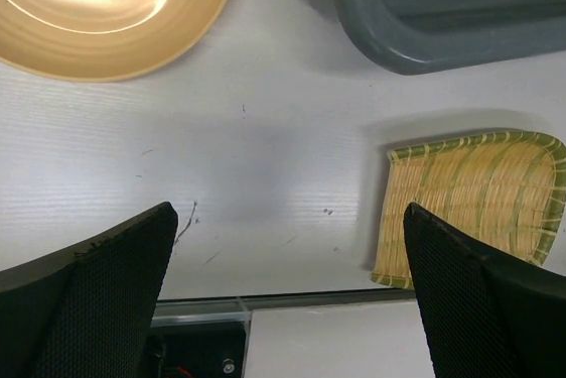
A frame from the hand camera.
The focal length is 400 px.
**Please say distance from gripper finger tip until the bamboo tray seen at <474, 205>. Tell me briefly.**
31 centimetres away.

